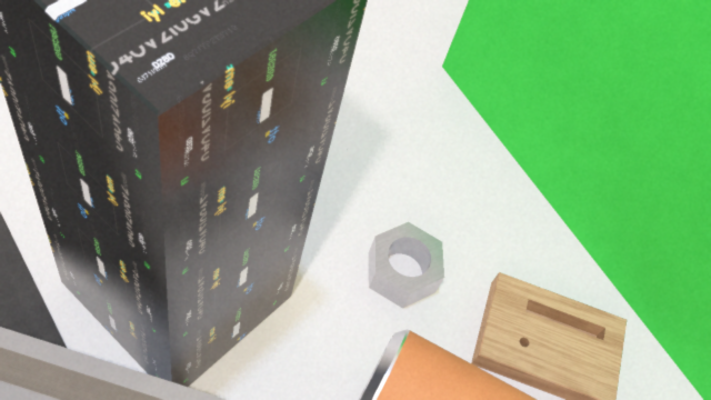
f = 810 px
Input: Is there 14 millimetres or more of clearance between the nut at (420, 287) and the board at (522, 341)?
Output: Yep.
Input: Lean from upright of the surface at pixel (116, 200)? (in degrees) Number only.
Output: 0
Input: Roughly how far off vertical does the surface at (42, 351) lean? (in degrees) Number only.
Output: 90
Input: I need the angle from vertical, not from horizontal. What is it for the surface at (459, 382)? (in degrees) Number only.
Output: 73
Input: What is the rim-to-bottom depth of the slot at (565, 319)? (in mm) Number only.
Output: 10
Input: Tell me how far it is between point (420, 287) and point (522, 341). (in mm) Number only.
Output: 54
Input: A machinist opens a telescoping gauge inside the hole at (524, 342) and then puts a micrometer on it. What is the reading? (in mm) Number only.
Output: 5
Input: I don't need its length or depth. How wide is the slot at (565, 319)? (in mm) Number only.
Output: 7
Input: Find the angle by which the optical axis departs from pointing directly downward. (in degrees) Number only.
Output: 33
